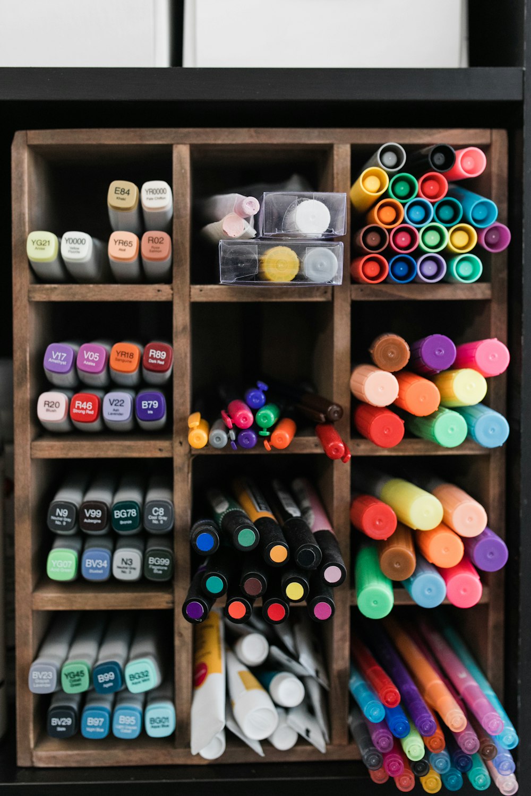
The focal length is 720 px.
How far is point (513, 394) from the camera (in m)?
0.342
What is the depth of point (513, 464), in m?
0.342
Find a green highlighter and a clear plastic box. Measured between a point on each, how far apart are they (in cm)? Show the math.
Green highlighter: at (371, 584), depth: about 32.4 cm
Clear plastic box: at (280, 262), depth: about 31.0 cm
Offset in the image plane: about 14.8 cm
Depth offset = 32.4 - 31.0 = 1.4 cm
Straight-line distance = sqrt(offset in the image plane^2 + depth offset^2) = sqrt(14.8^2 + 1.4^2) = 14.9 cm
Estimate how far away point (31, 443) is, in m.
0.338
